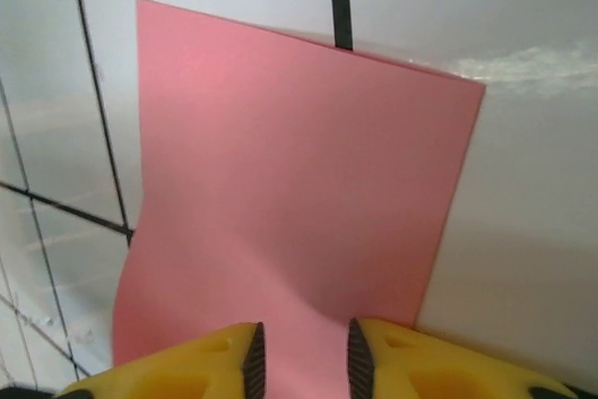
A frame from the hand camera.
Operator: what's the in-plane offset to the pink paper sheet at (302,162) from the tool tip's line
Robot: 0 cm to the left, 3 cm up
Operator: How far must you still advance to be level with the pink paper sheet?
Robot: 2 cm
